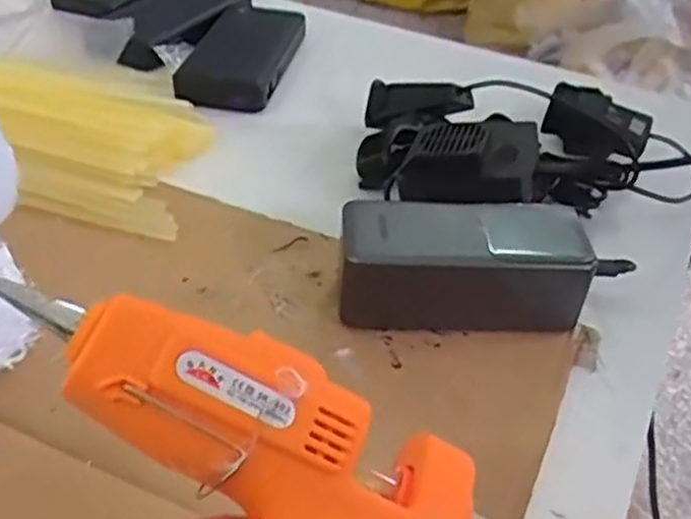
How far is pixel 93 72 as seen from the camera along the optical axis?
0.61m

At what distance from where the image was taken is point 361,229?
0.38 metres

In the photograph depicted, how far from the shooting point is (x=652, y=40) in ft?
8.40

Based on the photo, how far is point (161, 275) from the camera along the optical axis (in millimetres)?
429

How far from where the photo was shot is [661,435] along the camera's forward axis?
1.29 metres

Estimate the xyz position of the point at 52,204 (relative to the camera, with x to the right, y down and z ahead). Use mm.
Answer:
(-184, -35, 470)

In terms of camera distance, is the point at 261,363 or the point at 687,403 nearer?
the point at 261,363

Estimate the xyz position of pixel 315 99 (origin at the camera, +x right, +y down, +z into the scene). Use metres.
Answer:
(-0.025, -0.136, 0.627)

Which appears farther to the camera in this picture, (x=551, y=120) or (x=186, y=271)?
(x=551, y=120)

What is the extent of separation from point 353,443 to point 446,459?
0.108 ft

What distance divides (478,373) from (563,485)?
0.07 m

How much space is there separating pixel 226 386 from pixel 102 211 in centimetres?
31.9

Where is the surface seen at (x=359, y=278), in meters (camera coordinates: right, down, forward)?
(0.007, 0.010, 0.375)

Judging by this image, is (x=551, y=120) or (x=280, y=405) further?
(x=551, y=120)

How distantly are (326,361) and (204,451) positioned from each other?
203mm

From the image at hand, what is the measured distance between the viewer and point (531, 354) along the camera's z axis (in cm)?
38.3

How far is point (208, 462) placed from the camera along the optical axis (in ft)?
0.57

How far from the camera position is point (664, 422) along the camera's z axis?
1324mm

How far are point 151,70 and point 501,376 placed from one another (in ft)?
1.36

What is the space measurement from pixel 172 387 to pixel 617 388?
0.28 meters

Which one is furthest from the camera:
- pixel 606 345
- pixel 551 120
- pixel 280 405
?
pixel 551 120

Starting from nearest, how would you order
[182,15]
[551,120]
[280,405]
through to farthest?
[280,405]
[551,120]
[182,15]

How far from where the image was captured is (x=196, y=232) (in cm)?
44.9
